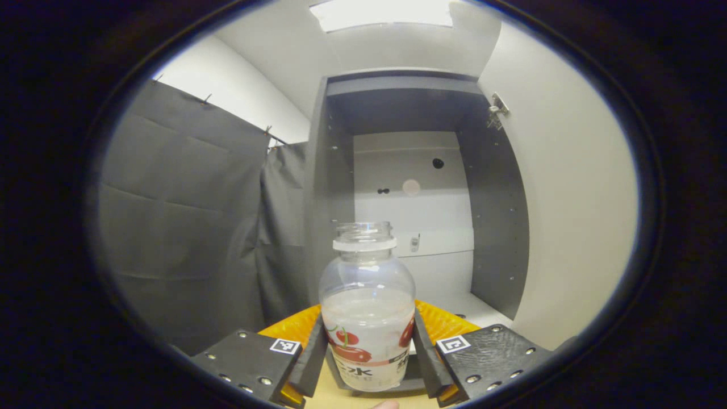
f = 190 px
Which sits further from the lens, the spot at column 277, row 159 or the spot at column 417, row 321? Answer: spot at column 277, row 159
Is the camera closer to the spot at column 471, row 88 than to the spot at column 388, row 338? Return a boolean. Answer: False
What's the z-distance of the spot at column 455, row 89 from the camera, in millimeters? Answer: 209
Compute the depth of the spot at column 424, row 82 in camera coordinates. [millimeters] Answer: 221
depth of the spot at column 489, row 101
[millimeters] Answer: 195
